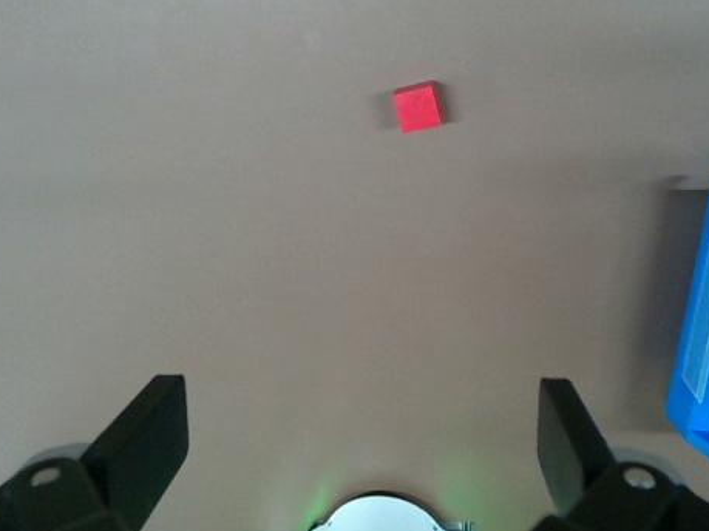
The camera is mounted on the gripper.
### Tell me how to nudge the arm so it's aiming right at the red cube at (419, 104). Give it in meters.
0.025 right / 0.106 up

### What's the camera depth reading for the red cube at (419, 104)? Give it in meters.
0.532

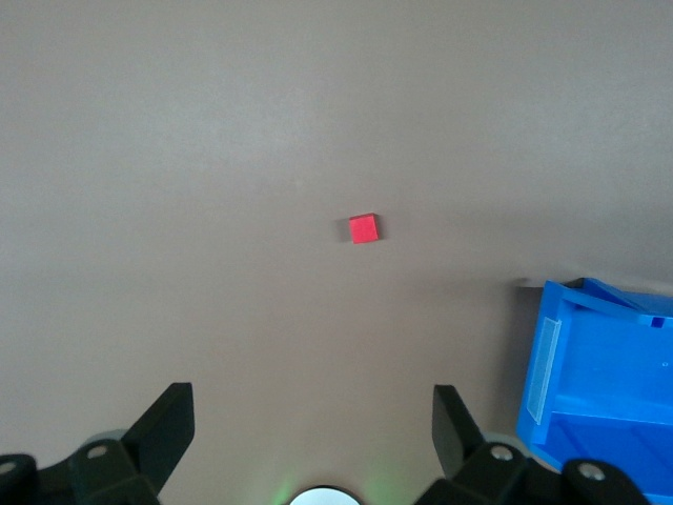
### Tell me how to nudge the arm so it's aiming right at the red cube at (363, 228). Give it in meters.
0.043 right / 0.065 up

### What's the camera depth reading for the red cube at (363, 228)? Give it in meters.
0.586

